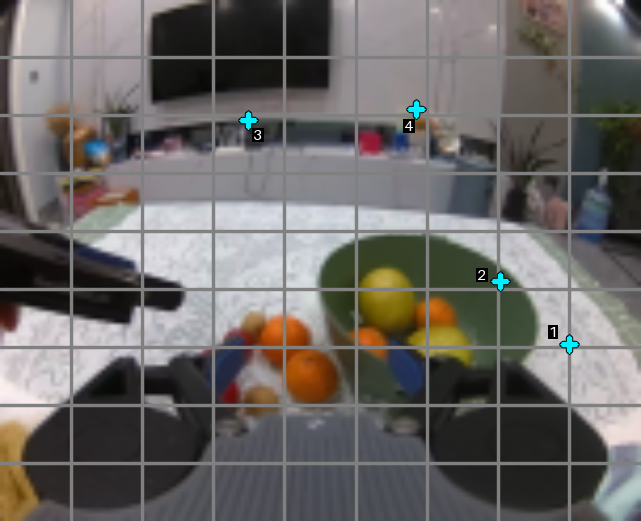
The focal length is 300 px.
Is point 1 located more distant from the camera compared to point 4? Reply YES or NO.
NO

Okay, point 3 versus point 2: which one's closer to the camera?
Point 2 is closer.

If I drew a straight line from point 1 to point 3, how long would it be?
About 1985 millimeters apart.

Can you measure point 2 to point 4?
~1801 millimeters

